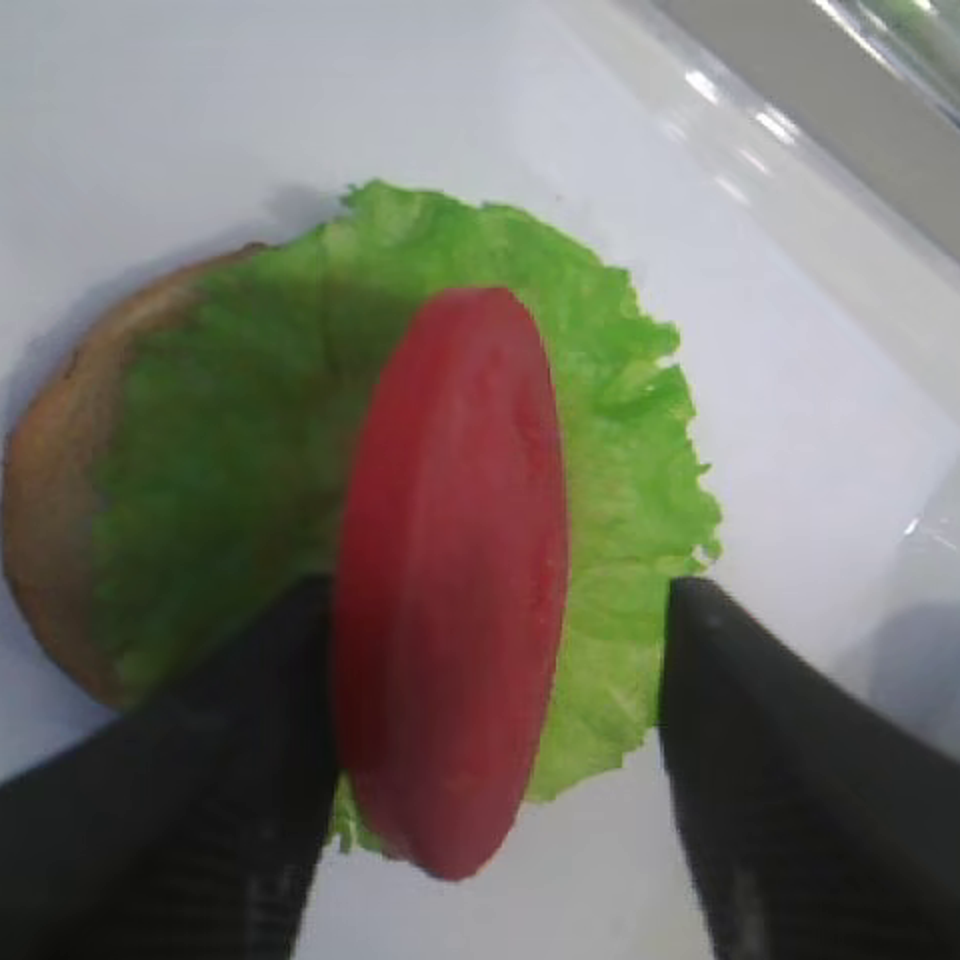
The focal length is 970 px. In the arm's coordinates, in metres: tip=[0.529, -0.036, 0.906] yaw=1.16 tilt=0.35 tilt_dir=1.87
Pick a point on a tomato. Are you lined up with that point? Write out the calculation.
Tomato: pixel (453, 571)
Spot straight below the gripper: (406, 522)
Gap right in the image: about -0.009 m, ignoring height (the point only appears right of the landing spot because of the viewpoint)
Gap up in the image: about 0.013 m, ignoring height (the point only appears below the landing spot because of the viewpoint)
Image right, in the arm's axes = (cos(yaw), sin(yaw)) = (cos(1.16), sin(1.16)) = (0.399, 0.917)
Image up, in the arm's axes = (-sin(yaw), cos(yaw)) = (-0.917, 0.399)
Move = gap right * image right + gap up * image up = -0.009 * (0.399, 0.917) + 0.013 * (-0.917, 0.399) = (-0.016, -0.003) m
Target = tip + move = (0.529, -0.036) + (-0.016, -0.003) = (0.513, -0.039) m
Distance to move = sqrt((-0.016)^2 + (-0.003)^2) = 0.016 m
Lined up (within 0.02 m)? 0.016 < 0.02, so yes
